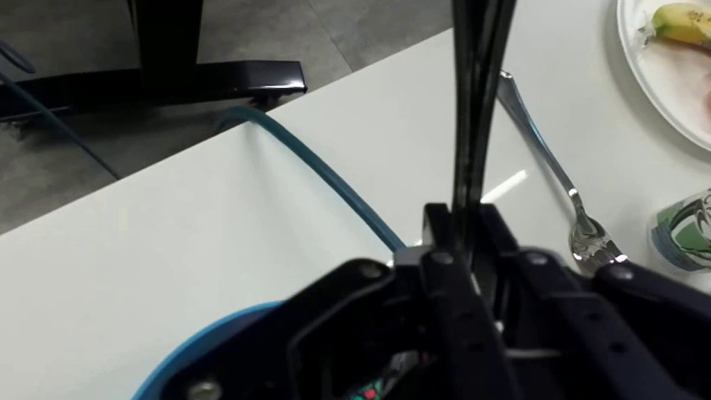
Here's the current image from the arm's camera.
(1) Identify whichever of the point at (305, 8) and the point at (186, 155) lies farther from the camera. Answer in a sentence.
Solution: As for the point at (305, 8) and the point at (186, 155), the farther away is the point at (305, 8).
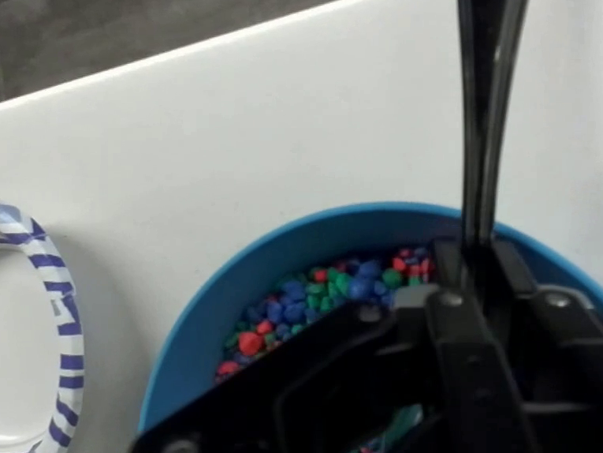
(2) Identify whichever of the bench near (328, 111) and the point at (573, 36) lies farther from the camera. Answer in a sentence.
Solution: As for the bench near (328, 111) and the point at (573, 36), the farther away is the bench near (328, 111).
